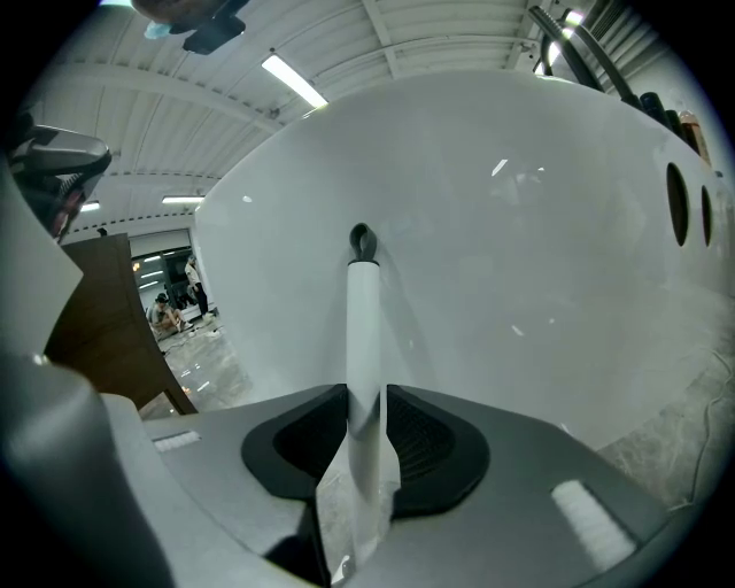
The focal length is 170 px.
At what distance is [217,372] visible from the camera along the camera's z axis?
78.8 centimetres

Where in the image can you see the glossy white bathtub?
(494, 230)

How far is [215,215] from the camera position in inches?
6.81

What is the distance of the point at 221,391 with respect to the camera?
0.626 metres
